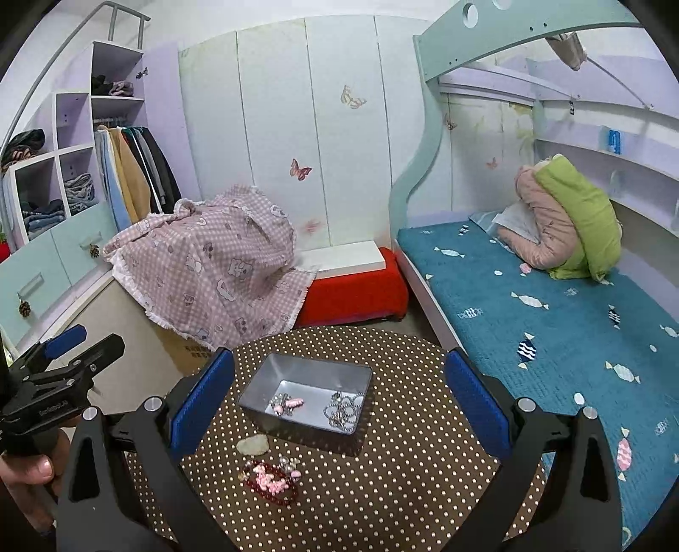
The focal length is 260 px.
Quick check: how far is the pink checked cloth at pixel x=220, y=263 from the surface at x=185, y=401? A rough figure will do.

About 90 centimeters, straight-line.

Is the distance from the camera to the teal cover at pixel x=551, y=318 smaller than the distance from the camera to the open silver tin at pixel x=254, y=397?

No.

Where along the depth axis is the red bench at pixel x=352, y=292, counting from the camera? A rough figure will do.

Its depth is about 137 centimeters.

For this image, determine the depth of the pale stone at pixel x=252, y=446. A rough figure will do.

Estimated at 27 centimeters.

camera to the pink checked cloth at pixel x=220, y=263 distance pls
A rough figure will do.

The pink checked cloth at pixel x=220, y=263 sits about 88 centimeters away.

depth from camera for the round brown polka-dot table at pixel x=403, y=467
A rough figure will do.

I'd estimate 23 centimeters.

